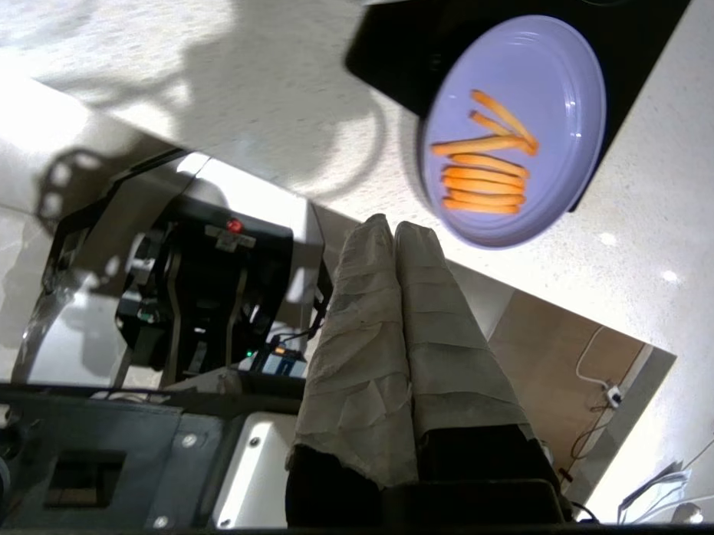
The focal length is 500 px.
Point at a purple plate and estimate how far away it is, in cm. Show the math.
Position in the image: (528, 62)
Edge pixels: (469, 241), (561, 22)
Span in pixels = √((561 - 469)² + (241 - 22)²) = 238 px
Actual span ≈ 19.6 cm
Depth = focal length · actual span / span in pixels = 500 · 19.6 / 238 = 41.2 cm
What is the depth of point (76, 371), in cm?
97.2
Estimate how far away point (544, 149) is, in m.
0.470
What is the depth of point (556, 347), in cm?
192.9
